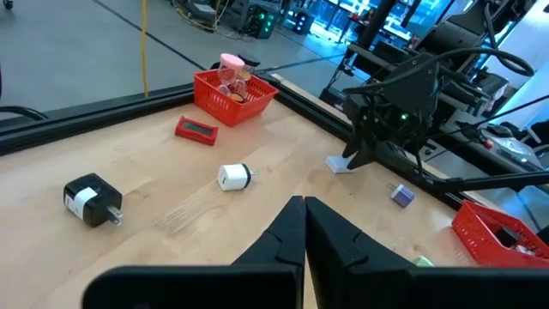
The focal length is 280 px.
**Question:** Measure the width of the white plug at <232, 177> from the image. Reply in plain English.
**Answer:** 4.5 cm, roughly.

**Question:** Farther one, the red flat block at <196, 129> or the black plug at <91, 199>? Reply in plain English.
**Answer:** The more distant is the red flat block.

**Question:** what length is the black plug at <91, 199>
Reply in plain English.
**Answer:** 5.8 cm or so.

